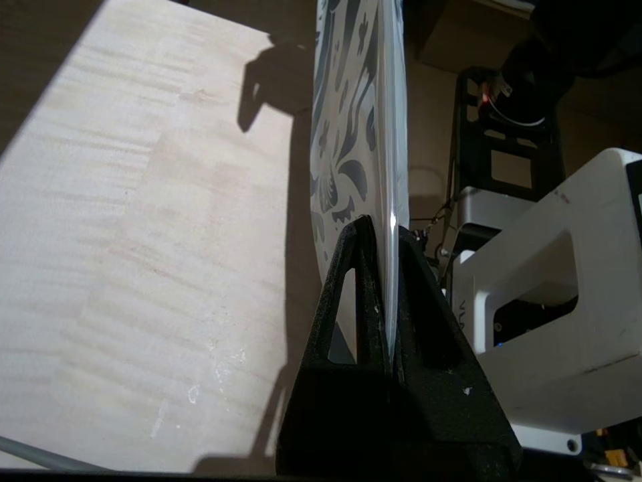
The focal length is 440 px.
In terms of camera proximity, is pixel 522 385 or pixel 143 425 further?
pixel 522 385

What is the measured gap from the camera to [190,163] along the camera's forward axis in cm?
29.5

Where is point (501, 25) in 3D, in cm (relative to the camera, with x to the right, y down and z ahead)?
(58.4, -69.7, 138.6)

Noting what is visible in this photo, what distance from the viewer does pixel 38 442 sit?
0.21m

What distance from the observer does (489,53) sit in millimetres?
1492

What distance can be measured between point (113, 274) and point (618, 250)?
0.967 feet

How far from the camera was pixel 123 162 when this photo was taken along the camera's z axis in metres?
0.28

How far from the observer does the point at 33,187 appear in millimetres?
264

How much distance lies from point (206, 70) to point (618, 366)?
1.107 ft

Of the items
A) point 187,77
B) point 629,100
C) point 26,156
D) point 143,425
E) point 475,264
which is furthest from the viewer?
point 629,100

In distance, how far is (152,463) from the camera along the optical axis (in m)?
0.22

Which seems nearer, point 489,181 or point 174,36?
point 174,36

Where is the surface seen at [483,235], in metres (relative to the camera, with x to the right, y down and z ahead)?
(0.191, -0.006, 0.504)

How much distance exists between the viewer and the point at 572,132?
64.90 inches

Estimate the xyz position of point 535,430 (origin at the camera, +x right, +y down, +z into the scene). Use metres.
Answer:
(0.204, 0.180, 0.401)

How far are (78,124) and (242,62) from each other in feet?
0.42

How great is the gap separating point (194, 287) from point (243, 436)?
3.48 inches

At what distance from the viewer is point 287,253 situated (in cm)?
28.4

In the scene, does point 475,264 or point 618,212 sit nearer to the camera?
point 618,212

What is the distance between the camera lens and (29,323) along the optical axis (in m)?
0.23

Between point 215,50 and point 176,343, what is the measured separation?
0.23 m

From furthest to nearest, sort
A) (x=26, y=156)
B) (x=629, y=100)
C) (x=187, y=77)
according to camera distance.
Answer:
(x=629, y=100) > (x=187, y=77) > (x=26, y=156)

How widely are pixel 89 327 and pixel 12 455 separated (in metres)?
0.07
